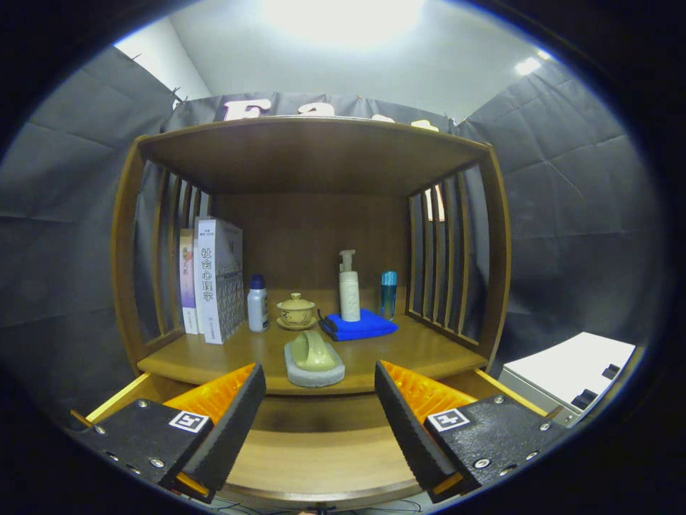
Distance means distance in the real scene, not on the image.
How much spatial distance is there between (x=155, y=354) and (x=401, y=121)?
5.404ft

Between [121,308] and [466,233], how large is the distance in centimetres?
54.6

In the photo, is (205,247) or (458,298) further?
(458,298)

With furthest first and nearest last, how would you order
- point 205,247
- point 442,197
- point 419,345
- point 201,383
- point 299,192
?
point 299,192 > point 442,197 > point 419,345 > point 205,247 > point 201,383

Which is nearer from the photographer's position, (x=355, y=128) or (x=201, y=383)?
(x=201, y=383)

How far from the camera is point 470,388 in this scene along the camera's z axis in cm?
26.9

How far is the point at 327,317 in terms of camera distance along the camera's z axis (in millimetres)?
525

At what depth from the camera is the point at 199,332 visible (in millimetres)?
374

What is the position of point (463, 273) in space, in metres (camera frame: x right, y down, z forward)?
(0.216, 0.030, 0.379)

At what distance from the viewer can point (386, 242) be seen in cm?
61.8

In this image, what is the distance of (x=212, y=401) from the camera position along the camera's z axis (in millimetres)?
80

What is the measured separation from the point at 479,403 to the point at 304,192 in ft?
1.94

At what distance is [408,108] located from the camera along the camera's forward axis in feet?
4.02

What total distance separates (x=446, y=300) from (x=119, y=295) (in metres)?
0.55

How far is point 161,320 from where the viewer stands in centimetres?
29.1

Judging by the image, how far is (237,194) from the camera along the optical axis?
21.32 inches

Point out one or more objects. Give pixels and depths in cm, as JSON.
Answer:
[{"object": "folded blue cloth", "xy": [359, 325], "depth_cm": 44.5}, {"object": "blue bottle", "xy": [389, 293], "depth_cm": 51.4}, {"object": "blue cap", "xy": [257, 282], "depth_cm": 43.5}, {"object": "lidded teacup", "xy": [296, 311], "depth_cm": 45.0}, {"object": "countertop stand upright books", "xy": [216, 279], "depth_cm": 34.7}, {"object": "white pump bottle", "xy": [349, 288], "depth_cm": 50.8}]

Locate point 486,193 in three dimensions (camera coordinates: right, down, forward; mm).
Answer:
(231, -118, 310)
